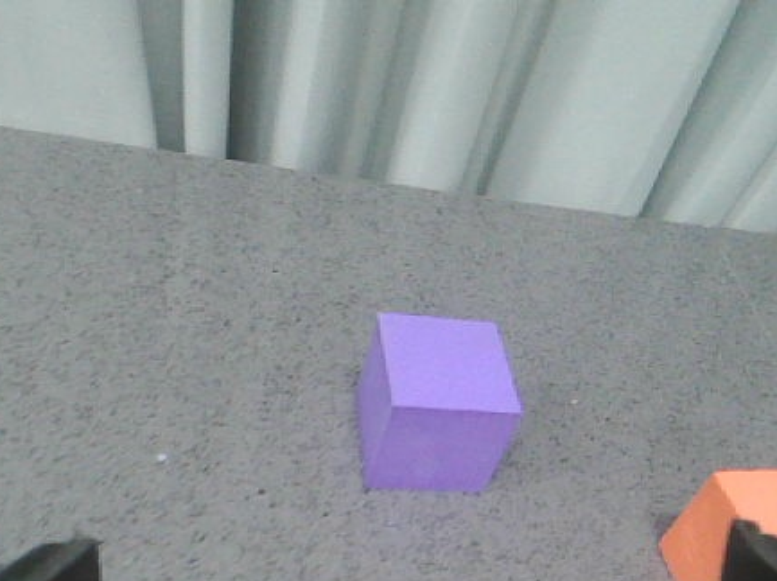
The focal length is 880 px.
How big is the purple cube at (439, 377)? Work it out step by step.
Actual size ~ 8.2 cm
Edge pixels: (436, 487), (442, 317)
Size in pixels = sqrt((442 - 436)**2 + (487 - 317)**2) = 170 px
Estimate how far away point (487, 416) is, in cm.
39.4
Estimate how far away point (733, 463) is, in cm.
49.2
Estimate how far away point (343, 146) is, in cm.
62.1
